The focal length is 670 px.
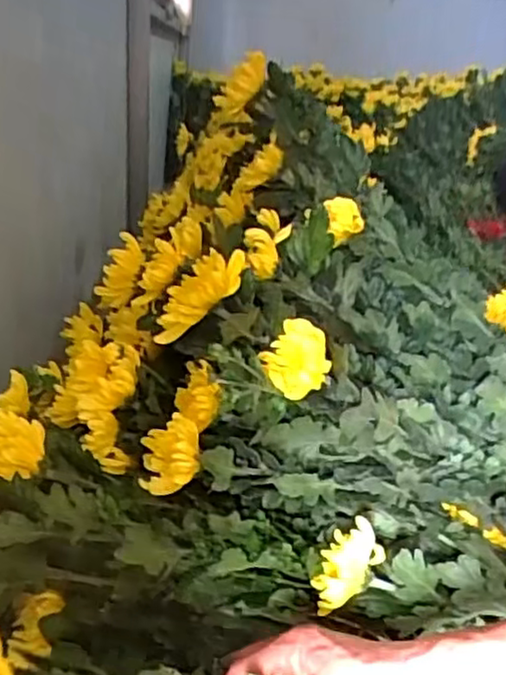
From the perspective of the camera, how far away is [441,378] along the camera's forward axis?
710 mm

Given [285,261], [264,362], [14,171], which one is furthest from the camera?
[14,171]

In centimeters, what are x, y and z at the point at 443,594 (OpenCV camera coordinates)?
(15.2, 20.6, 54.5)

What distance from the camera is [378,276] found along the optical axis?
698 millimetres

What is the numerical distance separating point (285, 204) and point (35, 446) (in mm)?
395

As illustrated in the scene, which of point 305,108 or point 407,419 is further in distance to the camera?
point 305,108

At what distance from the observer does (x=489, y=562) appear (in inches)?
24.71

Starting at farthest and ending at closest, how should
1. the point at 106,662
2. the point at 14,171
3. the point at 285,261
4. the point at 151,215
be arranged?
the point at 14,171, the point at 151,215, the point at 285,261, the point at 106,662

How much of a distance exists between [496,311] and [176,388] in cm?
69.5

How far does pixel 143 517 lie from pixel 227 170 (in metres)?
1.254

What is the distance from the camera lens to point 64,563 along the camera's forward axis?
533 millimetres

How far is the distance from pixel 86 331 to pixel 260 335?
0.325 metres

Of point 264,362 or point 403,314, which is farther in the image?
point 403,314

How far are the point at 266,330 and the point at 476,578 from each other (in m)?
0.265

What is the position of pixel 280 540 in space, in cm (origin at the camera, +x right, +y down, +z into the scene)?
(2.3, 16.7, 55.1)

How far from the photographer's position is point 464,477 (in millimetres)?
650

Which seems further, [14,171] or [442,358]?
[14,171]

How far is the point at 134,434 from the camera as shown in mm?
598

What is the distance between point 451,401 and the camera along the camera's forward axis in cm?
68.8

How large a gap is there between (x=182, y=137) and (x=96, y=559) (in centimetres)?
147.1

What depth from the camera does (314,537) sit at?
0.603 meters

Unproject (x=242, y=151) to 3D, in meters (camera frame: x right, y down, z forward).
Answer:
(-0.028, -0.463, 1.720)

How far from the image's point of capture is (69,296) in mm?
1683
